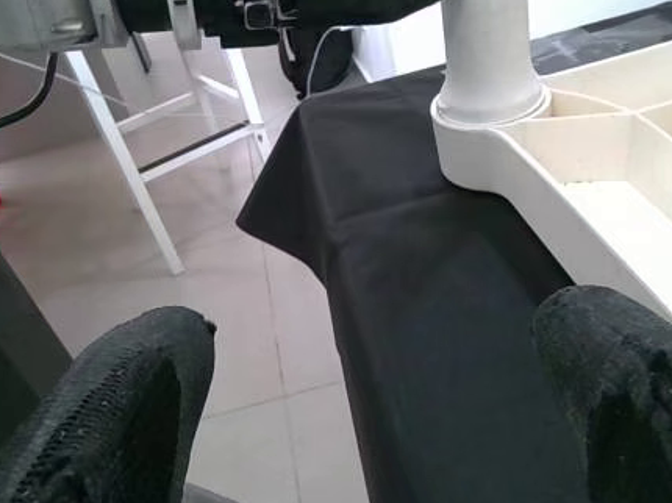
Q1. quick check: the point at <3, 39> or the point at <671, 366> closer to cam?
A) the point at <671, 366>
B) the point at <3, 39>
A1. A

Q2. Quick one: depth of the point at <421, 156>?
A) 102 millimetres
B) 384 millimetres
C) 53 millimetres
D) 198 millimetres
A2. B

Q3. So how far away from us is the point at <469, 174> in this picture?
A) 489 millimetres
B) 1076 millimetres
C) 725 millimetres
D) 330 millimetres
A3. D

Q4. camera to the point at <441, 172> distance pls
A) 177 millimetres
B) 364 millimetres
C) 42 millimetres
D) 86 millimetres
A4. B

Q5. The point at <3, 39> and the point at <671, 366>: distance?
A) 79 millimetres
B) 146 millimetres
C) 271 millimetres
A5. C

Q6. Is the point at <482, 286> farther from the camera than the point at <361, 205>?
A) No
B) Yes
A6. A

